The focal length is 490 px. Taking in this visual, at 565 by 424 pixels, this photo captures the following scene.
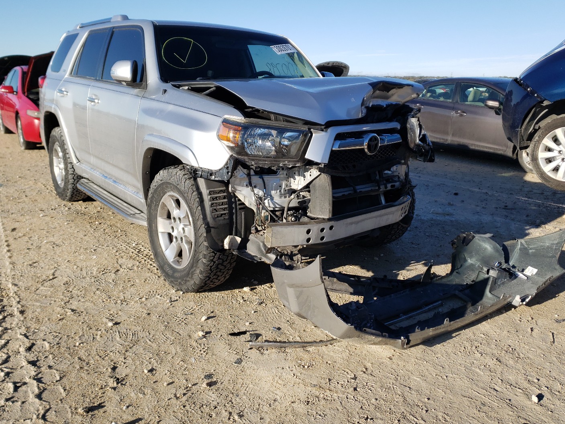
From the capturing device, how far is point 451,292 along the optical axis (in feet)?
11.9

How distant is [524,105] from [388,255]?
156 inches

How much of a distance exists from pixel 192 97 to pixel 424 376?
2400mm

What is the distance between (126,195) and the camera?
4512 millimetres

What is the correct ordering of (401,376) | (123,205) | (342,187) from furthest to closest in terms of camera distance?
(123,205), (342,187), (401,376)

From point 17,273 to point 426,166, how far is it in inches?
274

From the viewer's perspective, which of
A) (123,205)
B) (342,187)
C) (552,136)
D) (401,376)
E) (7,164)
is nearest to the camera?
(401,376)

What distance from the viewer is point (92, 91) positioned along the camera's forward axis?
4865mm

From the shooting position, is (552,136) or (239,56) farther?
(552,136)

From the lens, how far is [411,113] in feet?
12.4

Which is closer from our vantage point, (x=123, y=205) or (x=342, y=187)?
(x=342, y=187)

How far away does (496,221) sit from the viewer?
563cm

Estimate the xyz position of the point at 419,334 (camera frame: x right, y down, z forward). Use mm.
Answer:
(809, 727, 2936)

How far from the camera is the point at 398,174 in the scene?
3.90 metres

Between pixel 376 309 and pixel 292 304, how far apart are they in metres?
0.68

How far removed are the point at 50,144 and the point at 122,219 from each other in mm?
1514

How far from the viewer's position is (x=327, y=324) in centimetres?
284

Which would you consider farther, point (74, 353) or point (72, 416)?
point (74, 353)

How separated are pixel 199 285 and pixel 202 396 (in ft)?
3.67

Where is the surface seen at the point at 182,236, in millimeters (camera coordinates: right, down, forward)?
(-747, 184, 3678)

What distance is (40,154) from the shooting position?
975 centimetres

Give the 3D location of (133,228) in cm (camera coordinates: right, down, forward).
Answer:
(-164, 18, 540)

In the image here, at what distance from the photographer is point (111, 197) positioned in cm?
488
